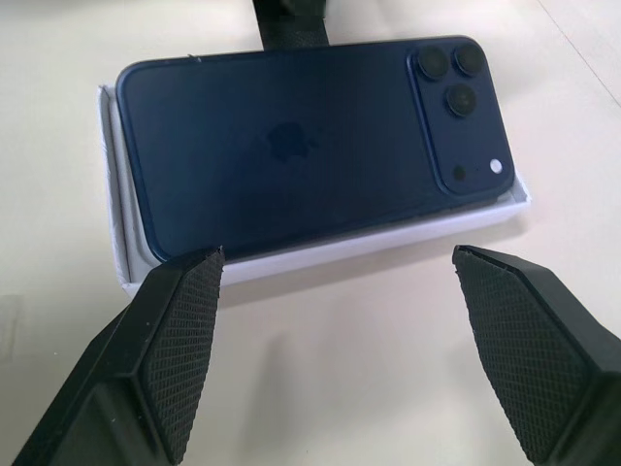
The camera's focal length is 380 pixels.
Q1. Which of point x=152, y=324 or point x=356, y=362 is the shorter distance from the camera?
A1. point x=152, y=324

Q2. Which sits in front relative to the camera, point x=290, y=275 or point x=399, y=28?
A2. point x=290, y=275

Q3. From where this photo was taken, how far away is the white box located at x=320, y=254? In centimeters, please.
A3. 14.4 cm

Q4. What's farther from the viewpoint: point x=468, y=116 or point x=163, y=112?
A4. point x=468, y=116

